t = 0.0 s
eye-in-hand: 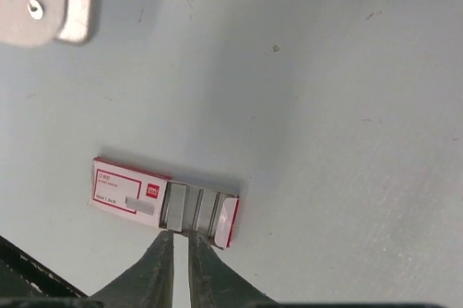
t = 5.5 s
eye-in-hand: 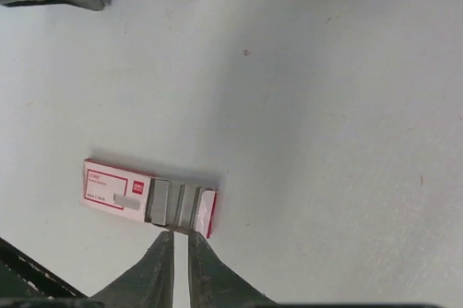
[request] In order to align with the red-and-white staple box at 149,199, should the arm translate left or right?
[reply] Left
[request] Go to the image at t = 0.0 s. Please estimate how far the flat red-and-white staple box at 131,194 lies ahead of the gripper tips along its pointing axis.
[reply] 0.097 m
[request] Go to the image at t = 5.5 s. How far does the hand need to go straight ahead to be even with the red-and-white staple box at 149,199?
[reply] 0.102 m
